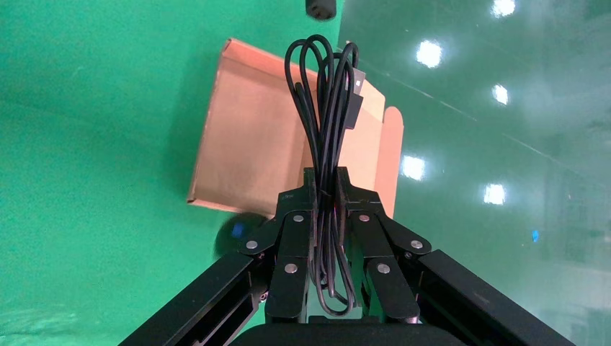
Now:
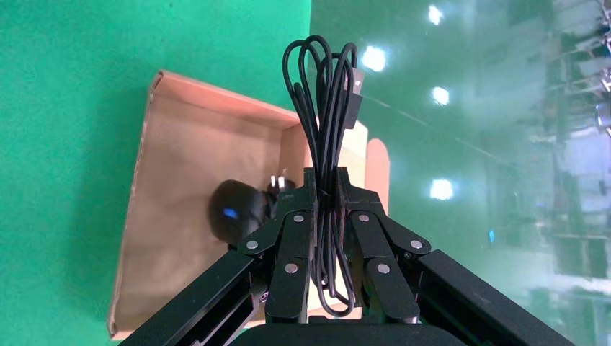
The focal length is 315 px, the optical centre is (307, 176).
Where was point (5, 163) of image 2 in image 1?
[145, 92]
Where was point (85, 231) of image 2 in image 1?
[185, 140]
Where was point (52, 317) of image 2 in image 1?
[165, 189]
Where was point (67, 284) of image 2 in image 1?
[174, 170]
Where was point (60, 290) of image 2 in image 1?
[170, 174]
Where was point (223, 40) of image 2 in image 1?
[277, 18]
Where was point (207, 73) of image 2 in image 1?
[265, 42]
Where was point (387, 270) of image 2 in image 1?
on the gripper
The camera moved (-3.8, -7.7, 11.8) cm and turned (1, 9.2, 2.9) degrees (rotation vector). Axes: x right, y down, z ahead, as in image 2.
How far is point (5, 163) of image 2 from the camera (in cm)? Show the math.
Match in image 1: (145, 92)
Lens distortion: small
Without the rotation = (145, 92) rotated by (-1, -9.2, -2.9) degrees = (71, 100)
Parallax in x = 71 - 5 = 66 px
Pixels from centre = 71 - 307 = -236 px
Depth = (focal length * move right - pixels from centre * move ahead) / parallax = (315 * (-3.8) - (-236) * 11.8) / 66 = (-1197 - (-2784.8)) / 66 = 1587.8 / 66 = 24.1 cm
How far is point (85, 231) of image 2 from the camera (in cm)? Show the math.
Match in image 1: (185, 140)
Lens distortion: small
Without the rotation = (185, 140) rotated by (-1, -9.2, -2.9) degrees = (121, 151)
Parallax in y = 151 - 231 = -80 px
Pixels from centre = 151 - 176 = -25 px
Depth = (focal length * move down - pixels from centre * move ahead) / parallax = (315 * (-7.7) - (-25) * 11.8) / (-80) = (-2425.5 - (-295)) / (-80) = -2130.5 / (-80) = 26.6 cm
